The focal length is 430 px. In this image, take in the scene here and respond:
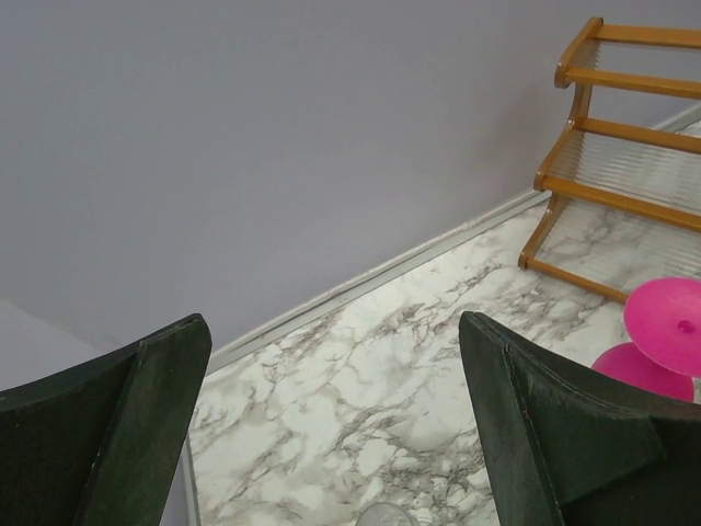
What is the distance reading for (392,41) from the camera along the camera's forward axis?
502 mm

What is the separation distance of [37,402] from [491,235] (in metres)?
0.737

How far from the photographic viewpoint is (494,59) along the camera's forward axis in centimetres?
57.0

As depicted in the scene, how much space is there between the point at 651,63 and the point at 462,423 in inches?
19.78

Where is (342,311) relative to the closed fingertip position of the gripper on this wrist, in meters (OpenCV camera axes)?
(-0.014, 0.055, 0.593)

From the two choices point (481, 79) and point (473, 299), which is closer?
point (481, 79)

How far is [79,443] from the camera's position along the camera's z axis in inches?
3.08

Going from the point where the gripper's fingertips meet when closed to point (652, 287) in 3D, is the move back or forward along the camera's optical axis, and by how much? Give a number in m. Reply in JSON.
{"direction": "forward", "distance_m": 0.155}

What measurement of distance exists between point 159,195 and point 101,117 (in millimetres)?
111

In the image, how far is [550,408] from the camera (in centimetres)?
8.3

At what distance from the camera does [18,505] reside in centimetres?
6.7

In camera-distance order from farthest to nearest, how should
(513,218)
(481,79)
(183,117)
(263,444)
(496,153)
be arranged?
1. (513,218)
2. (496,153)
3. (263,444)
4. (481,79)
5. (183,117)

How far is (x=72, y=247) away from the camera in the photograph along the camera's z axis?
531mm

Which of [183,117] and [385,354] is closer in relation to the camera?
[183,117]

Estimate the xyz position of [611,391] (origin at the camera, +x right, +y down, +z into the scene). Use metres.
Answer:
(0.048, 0.023, 0.079)

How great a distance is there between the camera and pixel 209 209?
1.866ft

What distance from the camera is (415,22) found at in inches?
19.53

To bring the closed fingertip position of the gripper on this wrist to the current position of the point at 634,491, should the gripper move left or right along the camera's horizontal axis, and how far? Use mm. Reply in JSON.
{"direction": "right", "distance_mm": 48}

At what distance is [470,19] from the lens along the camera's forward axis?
51.8cm

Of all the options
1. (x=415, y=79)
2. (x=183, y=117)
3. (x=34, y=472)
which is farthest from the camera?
(x=415, y=79)

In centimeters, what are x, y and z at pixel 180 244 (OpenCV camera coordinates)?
(-24.1, -3.3, 59.1)

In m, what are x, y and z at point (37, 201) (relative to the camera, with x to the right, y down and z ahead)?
(-0.354, -0.076, 0.475)

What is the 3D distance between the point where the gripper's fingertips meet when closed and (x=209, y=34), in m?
0.400

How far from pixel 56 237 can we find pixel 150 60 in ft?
0.815

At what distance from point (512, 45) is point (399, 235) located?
0.326m

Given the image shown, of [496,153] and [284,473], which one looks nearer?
[284,473]

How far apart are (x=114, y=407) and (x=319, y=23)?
0.471 metres
